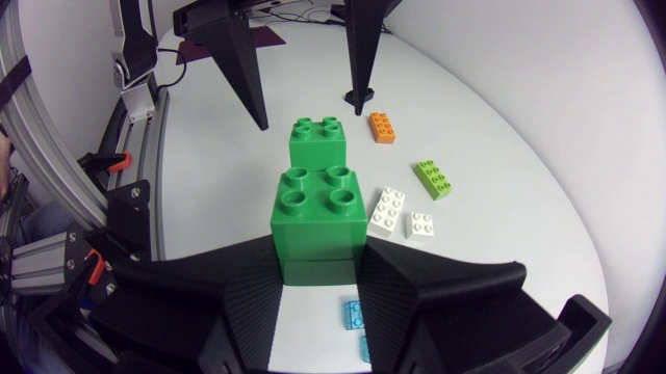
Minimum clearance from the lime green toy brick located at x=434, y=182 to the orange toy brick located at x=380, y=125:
6.3 centimeters
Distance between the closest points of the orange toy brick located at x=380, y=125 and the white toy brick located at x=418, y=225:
14.7 centimeters
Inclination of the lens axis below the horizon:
53°
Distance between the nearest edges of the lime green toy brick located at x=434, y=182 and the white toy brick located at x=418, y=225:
4.8 centimeters
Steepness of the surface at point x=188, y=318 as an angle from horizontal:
41°
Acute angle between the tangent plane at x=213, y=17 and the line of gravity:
48°
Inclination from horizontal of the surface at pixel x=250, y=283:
82°
